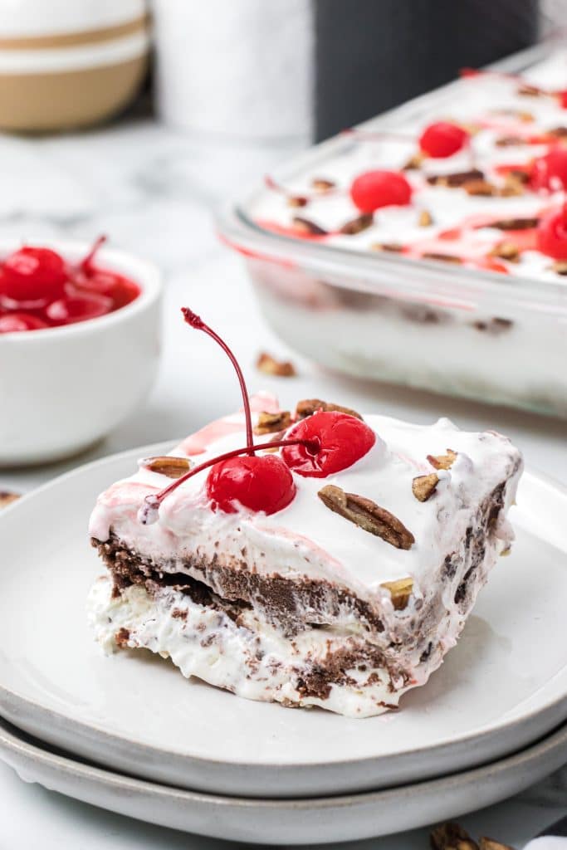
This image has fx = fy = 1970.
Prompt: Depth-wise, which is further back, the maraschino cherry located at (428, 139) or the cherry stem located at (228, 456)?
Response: maraschino cherry

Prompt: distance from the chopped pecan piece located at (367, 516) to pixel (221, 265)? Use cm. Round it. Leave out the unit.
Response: 35

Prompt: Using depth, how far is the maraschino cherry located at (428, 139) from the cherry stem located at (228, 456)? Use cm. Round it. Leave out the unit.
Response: 28

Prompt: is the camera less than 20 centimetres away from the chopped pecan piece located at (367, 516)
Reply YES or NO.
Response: NO

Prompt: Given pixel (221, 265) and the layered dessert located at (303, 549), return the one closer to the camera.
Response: layered dessert located at (303, 549)

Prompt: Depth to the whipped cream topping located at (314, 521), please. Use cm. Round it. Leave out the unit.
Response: 44

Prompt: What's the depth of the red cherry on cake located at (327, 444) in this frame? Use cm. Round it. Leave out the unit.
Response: 46

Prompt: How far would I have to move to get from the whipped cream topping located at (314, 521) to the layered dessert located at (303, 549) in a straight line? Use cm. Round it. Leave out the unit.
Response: 1

